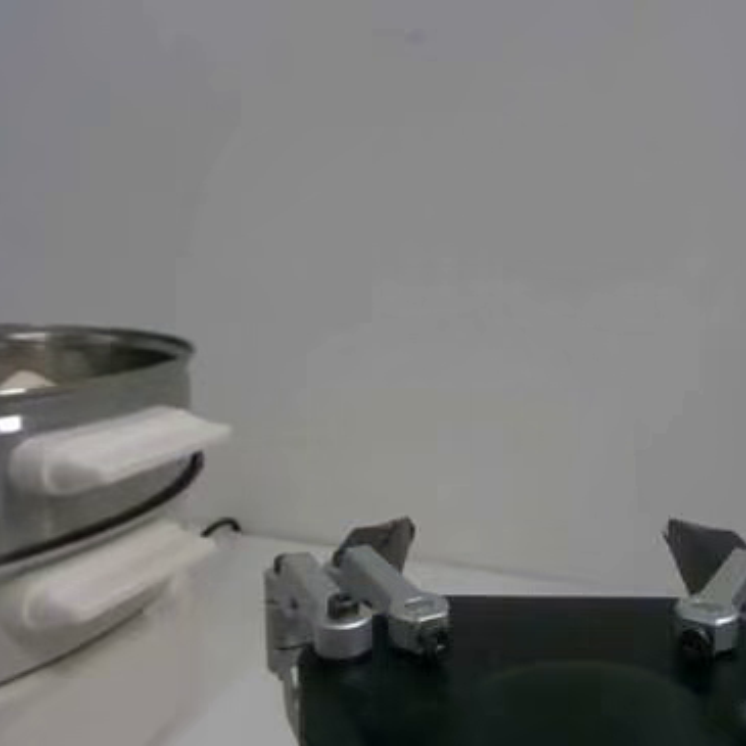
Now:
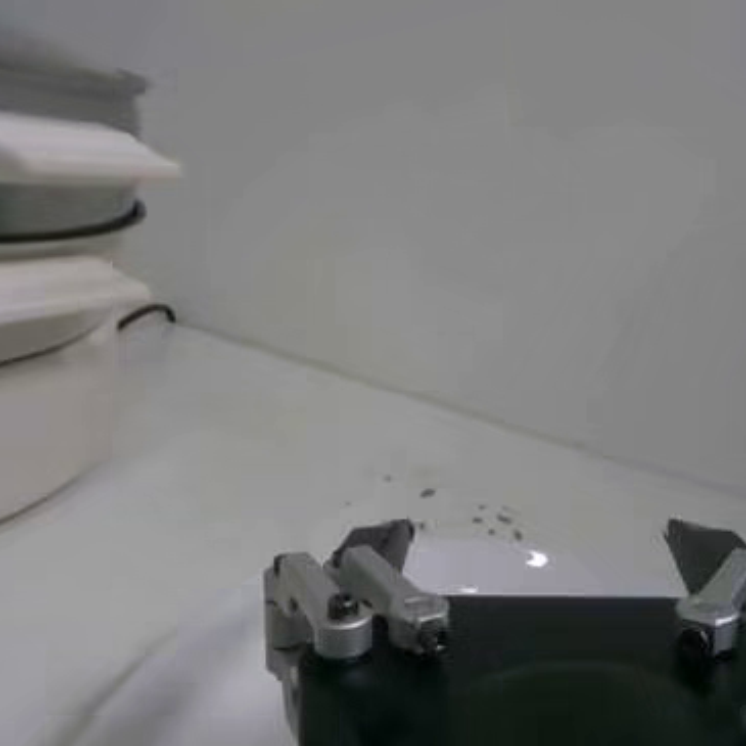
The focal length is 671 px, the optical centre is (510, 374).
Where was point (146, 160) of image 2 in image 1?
[201, 433]
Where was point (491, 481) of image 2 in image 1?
hidden
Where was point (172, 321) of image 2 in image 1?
[238, 531]
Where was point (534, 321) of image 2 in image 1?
[577, 470]
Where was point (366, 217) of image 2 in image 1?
[401, 402]
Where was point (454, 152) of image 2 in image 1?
[471, 328]
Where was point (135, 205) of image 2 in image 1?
[194, 456]
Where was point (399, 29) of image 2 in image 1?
[402, 233]
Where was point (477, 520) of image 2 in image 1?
hidden
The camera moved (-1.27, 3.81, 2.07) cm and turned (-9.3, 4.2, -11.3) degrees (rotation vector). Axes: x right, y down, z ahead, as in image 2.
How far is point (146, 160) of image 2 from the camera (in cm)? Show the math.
In image 1: (201, 433)
Lens distortion: small
Without the rotation = (201, 433) rotated by (9.3, -4.2, 11.3) degrees = (142, 255)
Parallax in y = 255 − 160 = 95 px
Pixels from centre = 255 − 374 = -119 px
Depth = (focal length × move down − pixels from centre × move ahead) / parallax = (671 × 3.81 − (-119) × 2.07) / 95 = (2556.51 − (-246.33)) / 95 = 2802.84 / 95 = 29.5 cm
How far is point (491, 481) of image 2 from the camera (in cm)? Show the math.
In image 1: hidden, so can't triangulate
Estimated depth ≈ 50.2 cm
